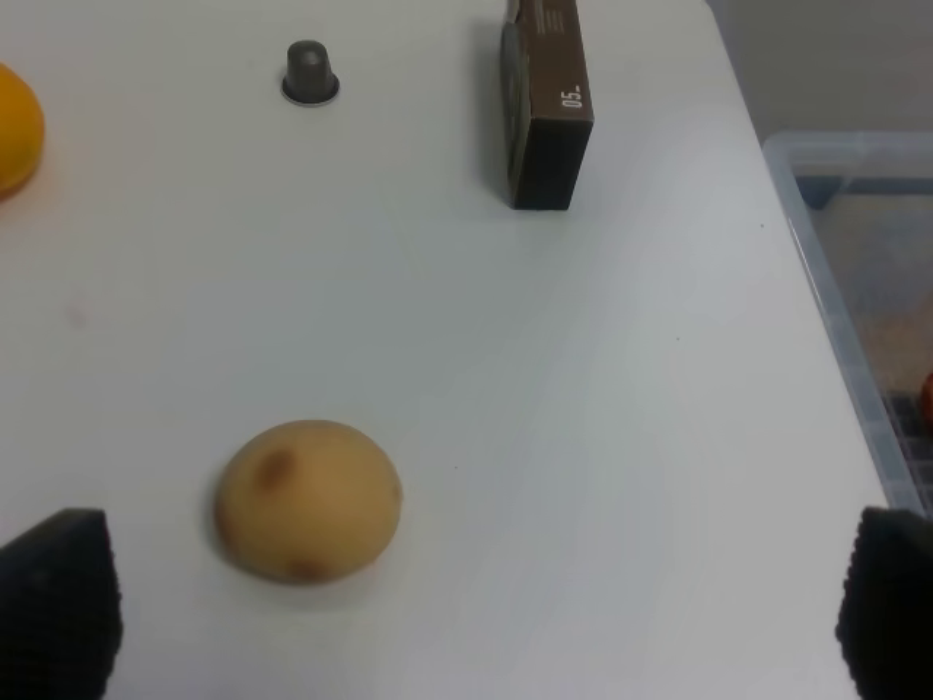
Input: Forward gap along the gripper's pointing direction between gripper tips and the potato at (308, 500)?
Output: roughly 19.5 centimetres
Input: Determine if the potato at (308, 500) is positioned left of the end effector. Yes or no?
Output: yes
